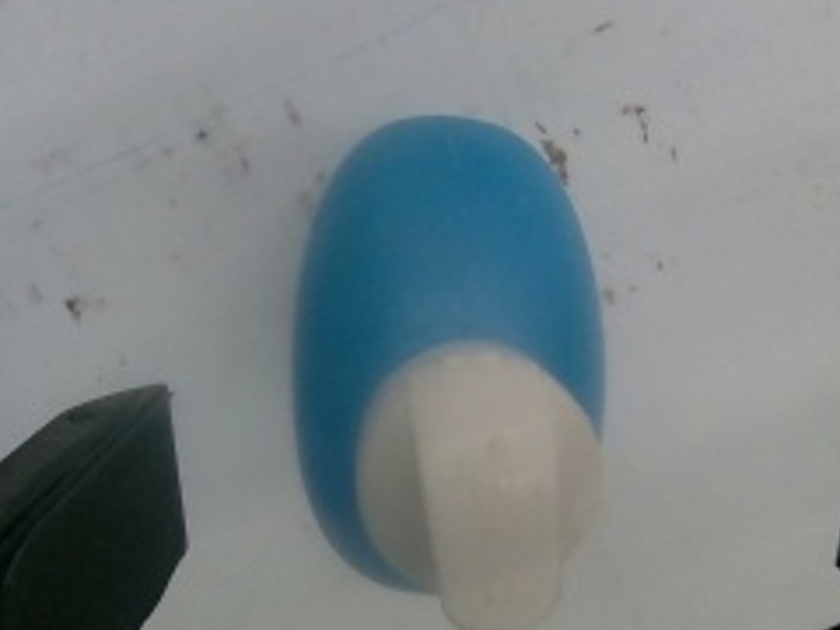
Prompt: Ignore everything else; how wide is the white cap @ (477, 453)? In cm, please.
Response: Approx. 3.3 centimeters

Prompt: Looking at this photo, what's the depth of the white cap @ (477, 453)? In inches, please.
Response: Approx. 3.7 inches

